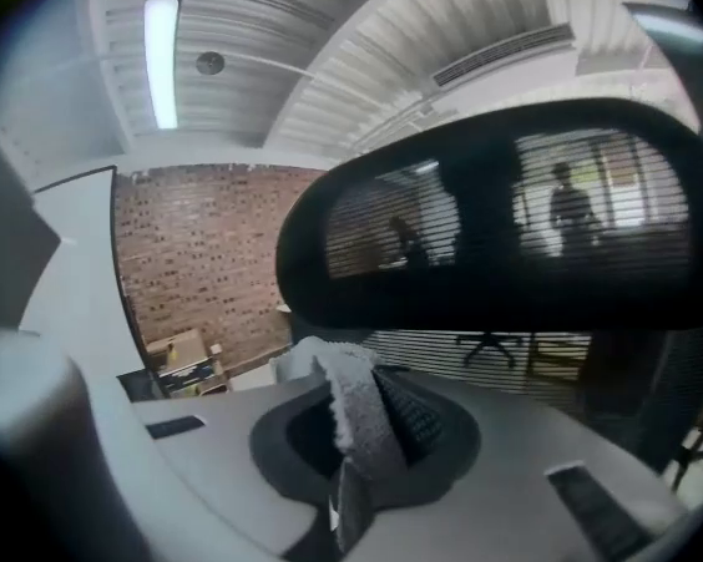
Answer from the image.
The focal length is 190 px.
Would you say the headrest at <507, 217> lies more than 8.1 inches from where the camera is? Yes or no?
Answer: No
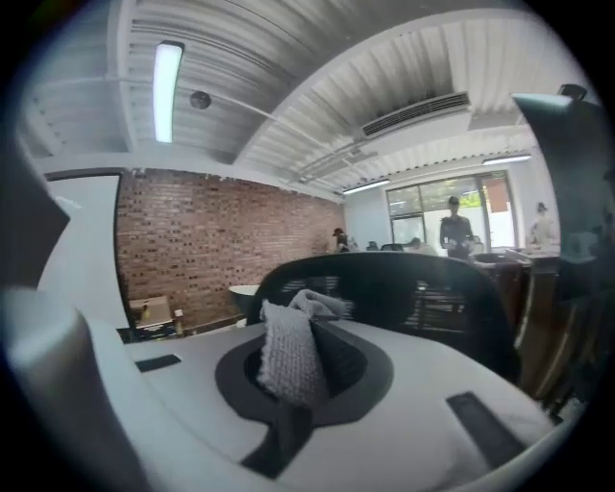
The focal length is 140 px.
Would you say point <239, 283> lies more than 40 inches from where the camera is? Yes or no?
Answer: Yes
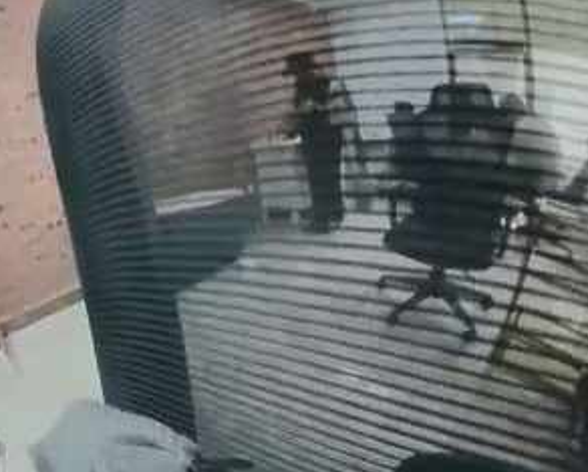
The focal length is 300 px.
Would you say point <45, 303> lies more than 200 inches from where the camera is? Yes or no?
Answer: No
